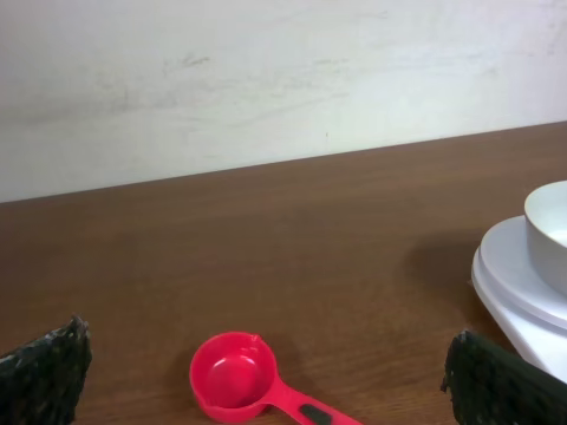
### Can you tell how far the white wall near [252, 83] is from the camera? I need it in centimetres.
Its depth is about 56.6 cm.

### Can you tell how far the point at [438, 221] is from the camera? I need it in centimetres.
Its depth is about 43.8 cm.

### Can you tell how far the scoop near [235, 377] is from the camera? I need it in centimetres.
Its depth is about 27.2 cm.

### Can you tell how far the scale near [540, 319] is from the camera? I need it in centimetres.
Its depth is about 26.8 cm.

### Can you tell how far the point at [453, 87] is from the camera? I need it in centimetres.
Its depth is about 60.3 cm.

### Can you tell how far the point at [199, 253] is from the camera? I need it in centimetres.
Its depth is about 42.9 cm.

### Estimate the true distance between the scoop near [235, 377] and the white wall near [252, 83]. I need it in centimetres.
That's roughly 42.6 cm.

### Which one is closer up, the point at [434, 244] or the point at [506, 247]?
It's the point at [506, 247].

